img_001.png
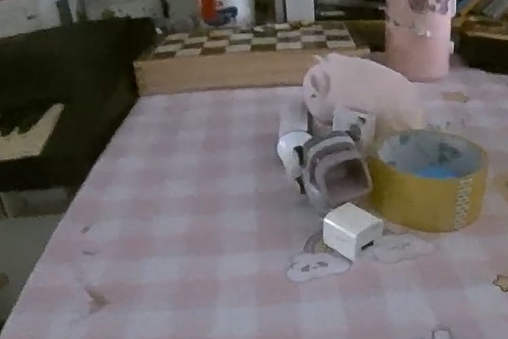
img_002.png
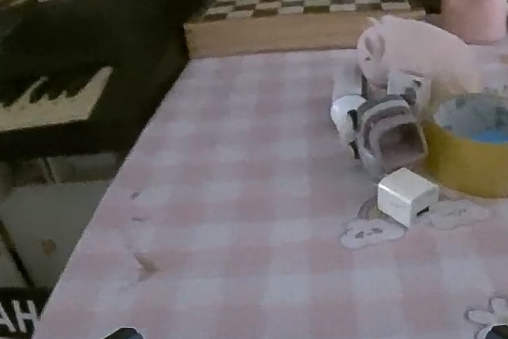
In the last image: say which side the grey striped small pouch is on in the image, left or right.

right

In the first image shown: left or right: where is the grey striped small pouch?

right

